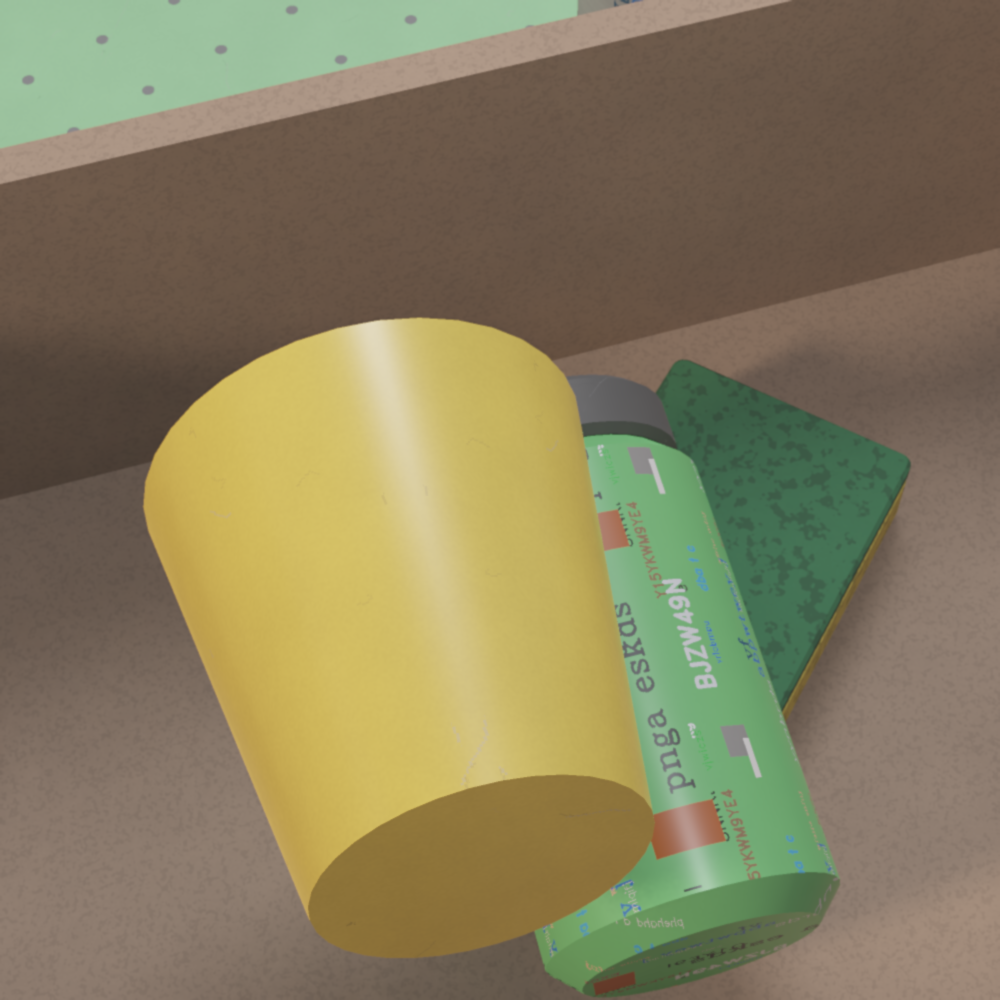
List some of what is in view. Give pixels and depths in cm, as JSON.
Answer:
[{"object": "cup", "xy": [410, 630], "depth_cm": 32.5}]

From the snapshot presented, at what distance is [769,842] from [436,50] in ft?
0.61

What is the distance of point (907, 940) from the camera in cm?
45.3

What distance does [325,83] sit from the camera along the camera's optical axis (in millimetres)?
433

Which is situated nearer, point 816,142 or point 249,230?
point 249,230

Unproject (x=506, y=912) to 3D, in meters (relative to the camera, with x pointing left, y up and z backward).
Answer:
(-0.001, -0.073, -0.351)

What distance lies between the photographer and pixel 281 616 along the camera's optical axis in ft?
1.10

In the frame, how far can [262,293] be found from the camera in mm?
477

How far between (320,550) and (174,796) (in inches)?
6.33

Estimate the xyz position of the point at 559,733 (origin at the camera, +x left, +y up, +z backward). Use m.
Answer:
(-0.010, -0.038, -0.321)

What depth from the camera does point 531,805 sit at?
0.32 m

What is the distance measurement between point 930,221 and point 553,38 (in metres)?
0.14

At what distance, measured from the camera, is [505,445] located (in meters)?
0.35

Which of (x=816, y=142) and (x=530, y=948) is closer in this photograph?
(x=530, y=948)

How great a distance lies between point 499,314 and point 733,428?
2.65 inches

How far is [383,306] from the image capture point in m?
0.49

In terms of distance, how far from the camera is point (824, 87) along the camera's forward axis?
0.47 meters

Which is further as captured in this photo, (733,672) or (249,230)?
(249,230)
